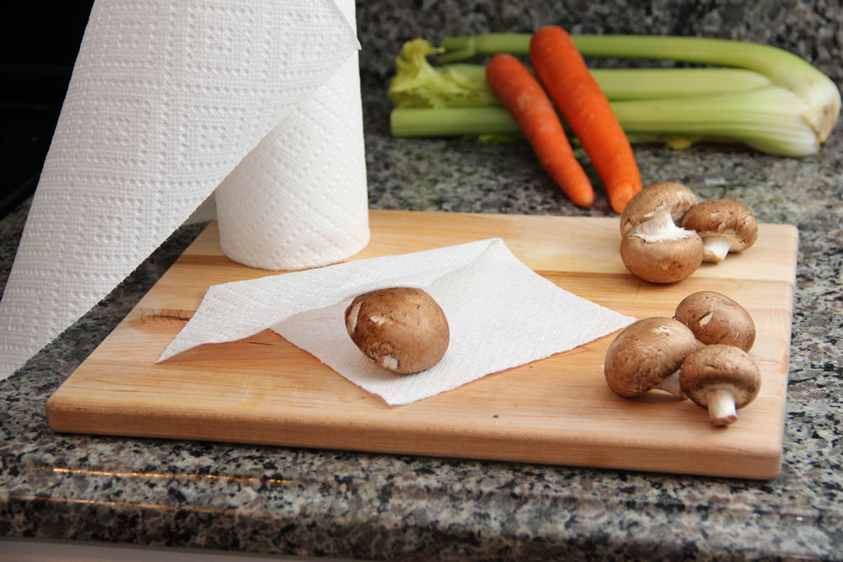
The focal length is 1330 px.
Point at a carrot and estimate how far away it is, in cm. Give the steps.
Position in the image: (585, 111)
Edge pixels: (541, 27), (630, 197)
Size in pixels = sqrt((630 - 541)**2 + (197 - 27)**2) = 192 px
Real size ~ 14.2 cm
Distance from the camera = focal length * real size / size in pixels = 1330 * 14.2 / 192 = 98.4 cm
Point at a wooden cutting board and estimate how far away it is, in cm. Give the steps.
Position in the image: (466, 413)
Edge pixels: (51, 398), (785, 357)
Size in pixels = sqrt((785 - 51)**2 + (398 - 357)**2) = 735 px
Real size ~ 36.6 cm
Distance from the camera = focal length * real size / size in pixels = 1330 * 36.6 / 735 = 66.2 cm
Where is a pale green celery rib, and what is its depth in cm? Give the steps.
Position in the image: (653, 120)
Edge pixels: (390, 120), (812, 131)
Size in pixels = sqrt((812 - 390)**2 + (131 - 120)**2) = 422 px
Real size ~ 31.8 cm
Distance from the camera = focal length * real size / size in pixels = 1330 * 31.8 / 422 = 100.2 cm
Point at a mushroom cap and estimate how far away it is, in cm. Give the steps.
Position in the image: (399, 329)
Edge pixels: (346, 310), (447, 345)
Size in pixels = sqrt((447 - 346)**2 + (345 - 310)**2) = 107 px
Real size ~ 5.3 cm
Distance from the camera = focal length * real size / size in pixels = 1330 * 5.3 / 107 = 65.9 cm
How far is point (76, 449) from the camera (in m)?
0.648
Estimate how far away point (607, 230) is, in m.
0.851
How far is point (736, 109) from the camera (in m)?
0.989
